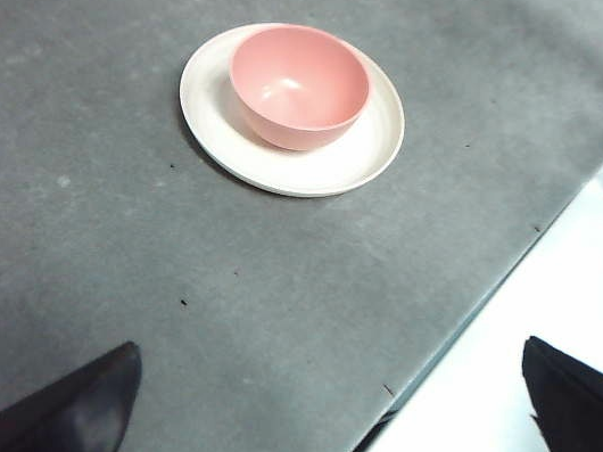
### The table at pixel column 133, row 241 nearer to the lens than the surface at column 467, row 83? (Y/N)
Y

### How far does the camera sit from the surface at column 254, row 260 in centimetres?
40.2

### Give an estimate of the distance between the surface at column 464, row 359 and the table at pixel column 133, row 241. In centimetres, please.
26.5

